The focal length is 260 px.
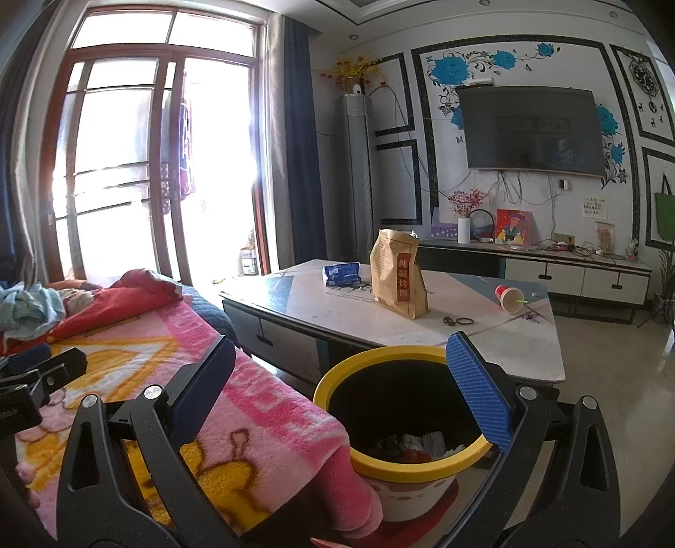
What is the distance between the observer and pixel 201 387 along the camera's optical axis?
76 mm

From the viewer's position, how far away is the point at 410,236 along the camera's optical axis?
0.72 m

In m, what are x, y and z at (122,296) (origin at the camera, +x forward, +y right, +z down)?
(0.497, -0.551, 0.073)

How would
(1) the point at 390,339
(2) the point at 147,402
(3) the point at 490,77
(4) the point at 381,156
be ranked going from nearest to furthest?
1. (2) the point at 147,402
2. (1) the point at 390,339
3. (3) the point at 490,77
4. (4) the point at 381,156

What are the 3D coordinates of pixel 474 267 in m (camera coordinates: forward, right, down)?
(1.669, 0.973, -0.006)

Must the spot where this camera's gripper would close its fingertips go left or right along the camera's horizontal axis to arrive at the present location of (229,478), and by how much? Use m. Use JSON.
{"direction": "left", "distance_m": 0.093}

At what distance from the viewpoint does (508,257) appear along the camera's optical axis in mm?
1501

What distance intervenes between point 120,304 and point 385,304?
30.25 inches

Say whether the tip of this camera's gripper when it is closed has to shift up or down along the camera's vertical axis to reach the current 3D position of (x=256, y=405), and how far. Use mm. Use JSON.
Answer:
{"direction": "down", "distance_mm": 116}

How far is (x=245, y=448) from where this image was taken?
7.43 inches

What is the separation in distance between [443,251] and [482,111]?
1240 millimetres

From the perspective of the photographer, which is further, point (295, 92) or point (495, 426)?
point (295, 92)

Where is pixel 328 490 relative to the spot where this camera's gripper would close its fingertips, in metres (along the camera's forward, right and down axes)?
(0.069, -0.011, 0.196)

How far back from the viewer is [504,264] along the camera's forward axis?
153.1 centimetres

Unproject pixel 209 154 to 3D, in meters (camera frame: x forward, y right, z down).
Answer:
(2.119, -1.230, -1.101)

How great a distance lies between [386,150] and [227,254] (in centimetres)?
211.3

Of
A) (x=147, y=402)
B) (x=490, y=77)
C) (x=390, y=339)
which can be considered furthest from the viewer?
(x=490, y=77)

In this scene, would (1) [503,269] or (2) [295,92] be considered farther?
(2) [295,92]

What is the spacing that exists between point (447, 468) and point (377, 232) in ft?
7.51

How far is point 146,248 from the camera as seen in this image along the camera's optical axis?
1.41m

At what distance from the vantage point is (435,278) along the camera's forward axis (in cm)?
108.0

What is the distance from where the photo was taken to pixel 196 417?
0.07 metres

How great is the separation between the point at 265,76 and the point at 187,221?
1.51 m

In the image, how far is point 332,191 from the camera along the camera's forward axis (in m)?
2.29

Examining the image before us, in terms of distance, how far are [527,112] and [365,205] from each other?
5.484 feet

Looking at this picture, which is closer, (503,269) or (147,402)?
(147,402)

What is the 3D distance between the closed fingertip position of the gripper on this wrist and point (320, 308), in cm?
75.1
